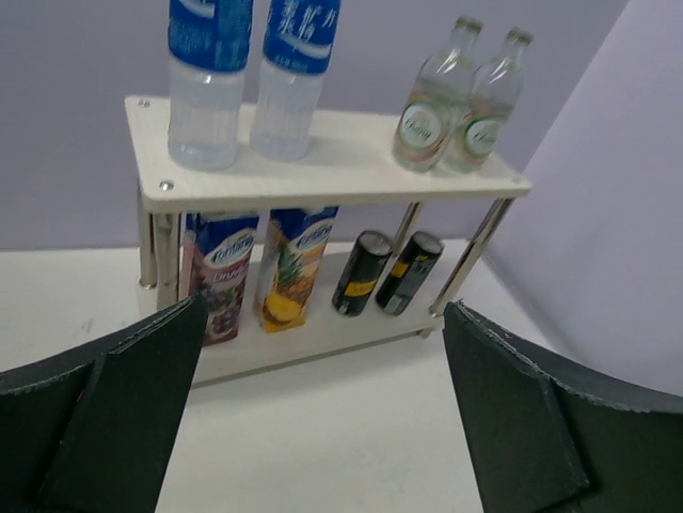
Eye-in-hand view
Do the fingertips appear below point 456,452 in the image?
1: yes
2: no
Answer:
2
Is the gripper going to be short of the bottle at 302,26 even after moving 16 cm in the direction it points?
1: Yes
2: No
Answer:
1
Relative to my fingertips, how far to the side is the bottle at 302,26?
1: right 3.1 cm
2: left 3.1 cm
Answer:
2
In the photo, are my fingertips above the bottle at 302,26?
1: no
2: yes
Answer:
1
